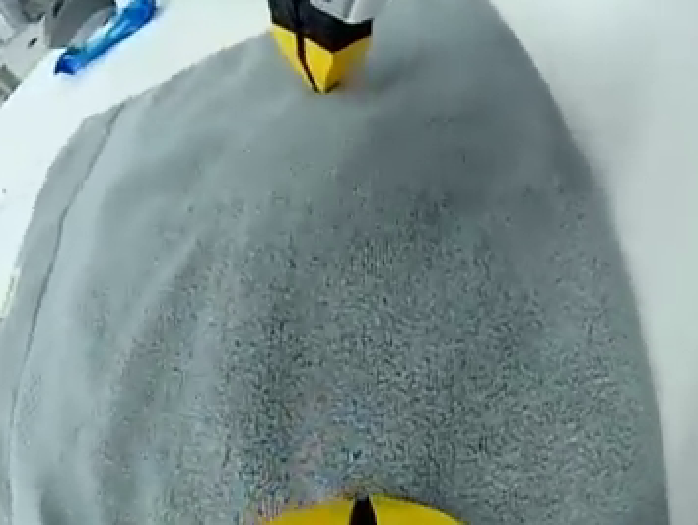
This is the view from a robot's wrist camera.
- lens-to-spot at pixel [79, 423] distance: 15.6 cm
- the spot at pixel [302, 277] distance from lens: 15.9 cm
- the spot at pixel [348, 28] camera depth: 16.9 cm
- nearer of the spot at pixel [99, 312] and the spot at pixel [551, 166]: The spot at pixel [551, 166]
